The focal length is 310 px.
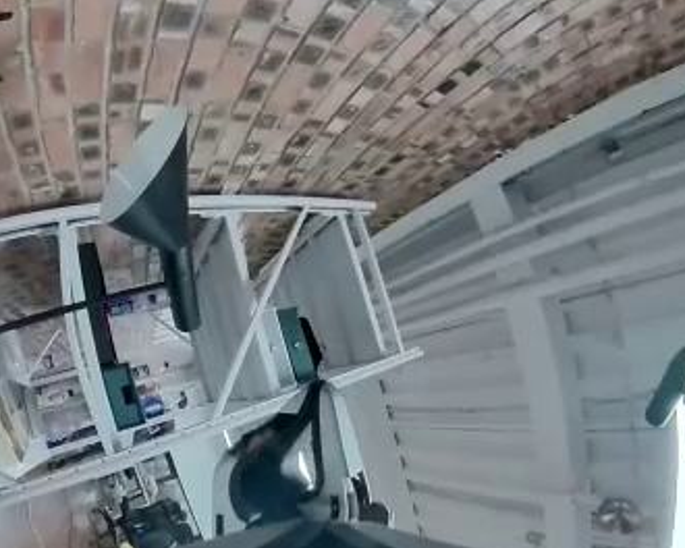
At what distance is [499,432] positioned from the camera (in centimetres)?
193.6

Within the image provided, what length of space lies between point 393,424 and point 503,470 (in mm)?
1147

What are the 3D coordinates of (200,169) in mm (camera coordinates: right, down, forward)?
(-375, -296, 818)

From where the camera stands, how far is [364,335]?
1.189 m

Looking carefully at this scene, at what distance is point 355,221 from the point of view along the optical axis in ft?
4.079

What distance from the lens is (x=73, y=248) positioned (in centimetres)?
64.8

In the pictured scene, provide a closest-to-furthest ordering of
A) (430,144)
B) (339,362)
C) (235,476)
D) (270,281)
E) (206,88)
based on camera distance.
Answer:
(235,476) → (206,88) → (270,281) → (430,144) → (339,362)

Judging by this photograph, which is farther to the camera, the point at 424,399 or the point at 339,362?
the point at 424,399

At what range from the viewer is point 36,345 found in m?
1.204

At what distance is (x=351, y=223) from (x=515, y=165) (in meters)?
0.810

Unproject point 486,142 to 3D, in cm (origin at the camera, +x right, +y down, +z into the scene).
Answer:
(52.5, -50.3, 112.9)

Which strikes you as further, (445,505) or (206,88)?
(445,505)

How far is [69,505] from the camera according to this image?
6.860ft

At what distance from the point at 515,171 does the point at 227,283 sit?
4.500 ft

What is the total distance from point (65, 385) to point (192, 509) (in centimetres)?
437.2

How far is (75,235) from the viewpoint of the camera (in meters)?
0.664

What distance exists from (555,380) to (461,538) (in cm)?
202.9

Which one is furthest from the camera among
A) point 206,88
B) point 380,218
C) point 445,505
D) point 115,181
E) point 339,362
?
point 445,505

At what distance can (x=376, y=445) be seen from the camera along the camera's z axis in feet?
8.714

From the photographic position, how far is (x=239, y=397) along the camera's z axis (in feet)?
3.150

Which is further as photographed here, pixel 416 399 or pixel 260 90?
pixel 416 399

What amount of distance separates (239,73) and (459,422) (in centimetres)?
249.5

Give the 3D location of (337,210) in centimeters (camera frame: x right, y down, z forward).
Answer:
(-1.9, -24.2, 122.4)
